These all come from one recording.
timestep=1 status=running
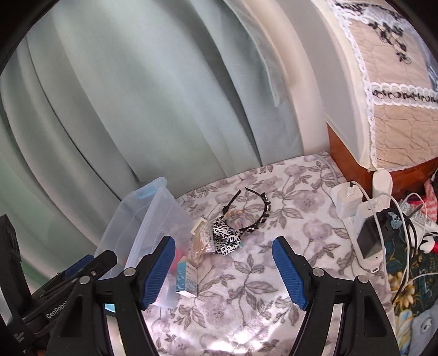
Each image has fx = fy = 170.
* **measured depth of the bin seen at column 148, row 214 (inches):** 12.3
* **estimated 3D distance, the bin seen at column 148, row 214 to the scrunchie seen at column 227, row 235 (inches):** 6.6
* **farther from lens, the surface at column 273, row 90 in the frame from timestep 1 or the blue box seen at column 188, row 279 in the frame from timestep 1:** blue box seen at column 188, row 279 in the frame from timestep 1
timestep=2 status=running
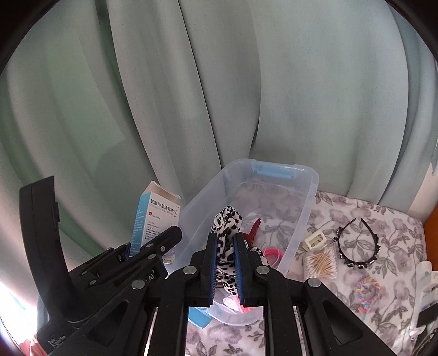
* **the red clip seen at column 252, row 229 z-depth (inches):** 15.3
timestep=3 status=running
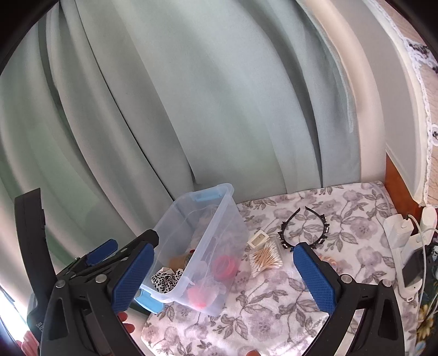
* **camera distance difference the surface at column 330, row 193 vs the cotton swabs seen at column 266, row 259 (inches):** 2.9
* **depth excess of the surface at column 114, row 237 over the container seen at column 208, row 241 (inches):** 6.7
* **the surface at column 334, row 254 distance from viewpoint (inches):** 11.0
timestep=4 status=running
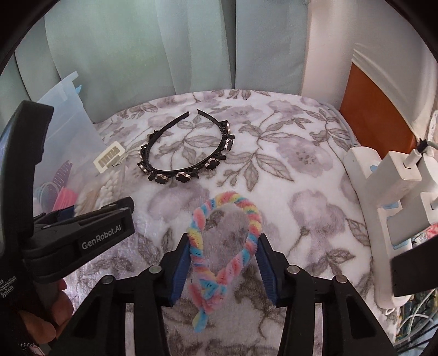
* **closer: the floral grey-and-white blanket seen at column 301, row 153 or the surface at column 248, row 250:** surface at column 248, row 250
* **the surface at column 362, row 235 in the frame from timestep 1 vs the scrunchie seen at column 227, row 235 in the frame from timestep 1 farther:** scrunchie seen at column 227, row 235 in the frame from timestep 1
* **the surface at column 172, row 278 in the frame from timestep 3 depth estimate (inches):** 13.0
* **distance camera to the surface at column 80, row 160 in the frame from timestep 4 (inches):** 7.5
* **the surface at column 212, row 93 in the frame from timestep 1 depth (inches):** 12.4
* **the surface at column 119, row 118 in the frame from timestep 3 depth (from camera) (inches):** 15.7
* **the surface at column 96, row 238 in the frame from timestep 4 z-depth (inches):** 3.0
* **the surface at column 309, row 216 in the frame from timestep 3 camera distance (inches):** 16.0
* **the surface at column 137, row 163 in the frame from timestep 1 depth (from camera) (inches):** 18.4
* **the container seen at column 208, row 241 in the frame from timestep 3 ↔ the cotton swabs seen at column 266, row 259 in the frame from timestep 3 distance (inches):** 6.0
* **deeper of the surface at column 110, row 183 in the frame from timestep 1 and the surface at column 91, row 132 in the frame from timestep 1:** surface at column 110, row 183 in the frame from timestep 1
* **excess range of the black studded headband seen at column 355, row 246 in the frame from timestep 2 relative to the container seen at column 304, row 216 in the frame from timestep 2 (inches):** 2.5
